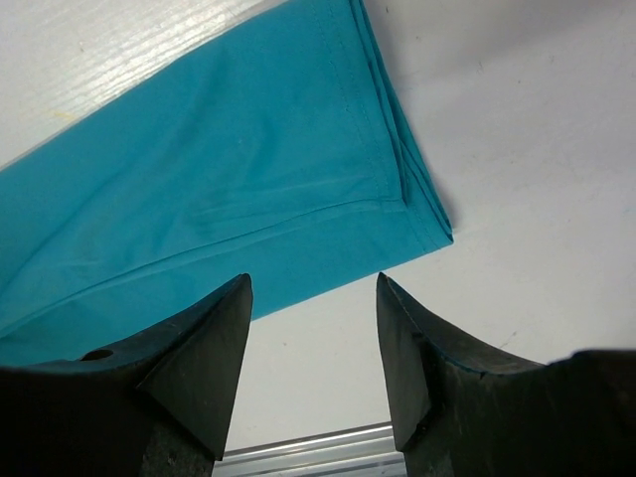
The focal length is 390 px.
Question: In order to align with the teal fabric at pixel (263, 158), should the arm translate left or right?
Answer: Left.

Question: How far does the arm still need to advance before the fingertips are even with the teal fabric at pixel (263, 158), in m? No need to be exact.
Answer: About 0.12 m.

